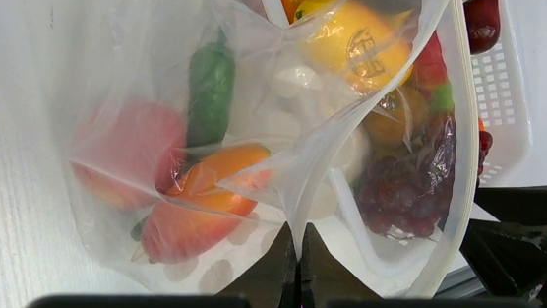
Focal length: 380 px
Query: Longest side of the green pepper — how long (mm)?
Result: 81
Query: Would you mind estimating how wide the green pepper is (mm)?
Result: 33
Query: distance from the green pepper at (x=210, y=91) to the yellow lemon at (x=358, y=40) (mm)?
Result: 114
